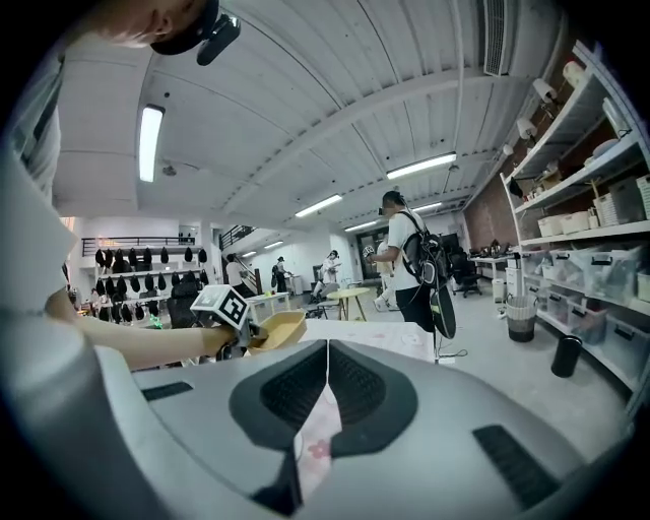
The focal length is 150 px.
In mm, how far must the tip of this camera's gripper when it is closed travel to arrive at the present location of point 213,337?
239

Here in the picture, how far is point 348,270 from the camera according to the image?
5.338 meters

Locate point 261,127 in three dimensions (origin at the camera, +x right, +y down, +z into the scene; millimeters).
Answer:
(-826, -1721, 1468)

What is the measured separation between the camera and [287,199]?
3619 millimetres

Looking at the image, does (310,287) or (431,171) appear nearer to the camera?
(431,171)

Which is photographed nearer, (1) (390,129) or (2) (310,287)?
(1) (390,129)

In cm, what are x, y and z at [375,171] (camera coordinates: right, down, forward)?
(101.1, -194.0, 284.7)

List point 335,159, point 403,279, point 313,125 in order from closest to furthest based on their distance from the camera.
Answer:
1. point 403,279
2. point 313,125
3. point 335,159

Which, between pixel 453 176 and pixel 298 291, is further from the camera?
pixel 298 291

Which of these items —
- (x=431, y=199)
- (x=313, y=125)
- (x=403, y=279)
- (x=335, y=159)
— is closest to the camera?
(x=403, y=279)

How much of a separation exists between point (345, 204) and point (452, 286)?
150.68 inches

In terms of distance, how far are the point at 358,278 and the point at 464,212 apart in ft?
15.417

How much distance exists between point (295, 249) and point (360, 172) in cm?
354.8

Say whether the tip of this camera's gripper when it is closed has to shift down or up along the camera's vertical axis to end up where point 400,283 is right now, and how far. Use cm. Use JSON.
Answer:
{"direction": "down", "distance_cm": 10.7}

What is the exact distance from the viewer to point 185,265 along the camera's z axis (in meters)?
2.294

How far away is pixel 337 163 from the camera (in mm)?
2504

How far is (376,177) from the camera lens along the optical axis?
10.182 feet

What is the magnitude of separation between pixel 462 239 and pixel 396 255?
5615 millimetres

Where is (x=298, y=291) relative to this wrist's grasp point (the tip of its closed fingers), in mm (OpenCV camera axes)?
(-1041, 979, 5339)

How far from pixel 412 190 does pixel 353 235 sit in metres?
2.528

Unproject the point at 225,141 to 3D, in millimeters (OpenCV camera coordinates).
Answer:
(-1353, -1636, 1506)

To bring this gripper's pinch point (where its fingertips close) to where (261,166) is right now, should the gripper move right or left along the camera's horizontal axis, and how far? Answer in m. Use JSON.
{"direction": "left", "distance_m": 1.097}

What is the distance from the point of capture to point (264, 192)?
10.046ft

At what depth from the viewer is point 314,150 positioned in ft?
6.920

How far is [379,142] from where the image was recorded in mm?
2031

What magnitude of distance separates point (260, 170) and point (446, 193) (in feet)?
17.568

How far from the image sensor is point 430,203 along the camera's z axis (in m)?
4.188
